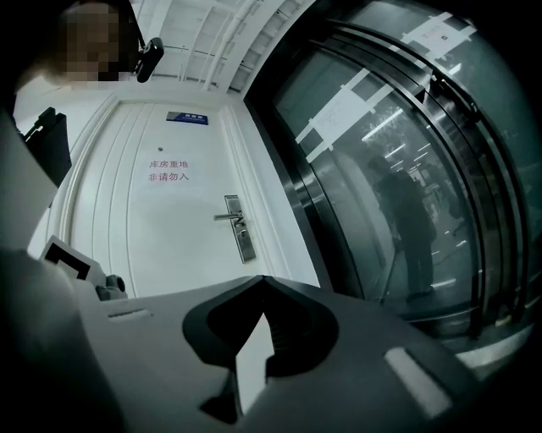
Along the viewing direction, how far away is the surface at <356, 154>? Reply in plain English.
Seen from the camera, the surface at <356, 154> lies at a depth of 55.8 centimetres.
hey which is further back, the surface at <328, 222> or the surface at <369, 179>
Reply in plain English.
Out of the surface at <328, 222> and the surface at <369, 179>, the one further from the camera is the surface at <328, 222>.
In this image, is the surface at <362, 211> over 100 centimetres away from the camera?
no
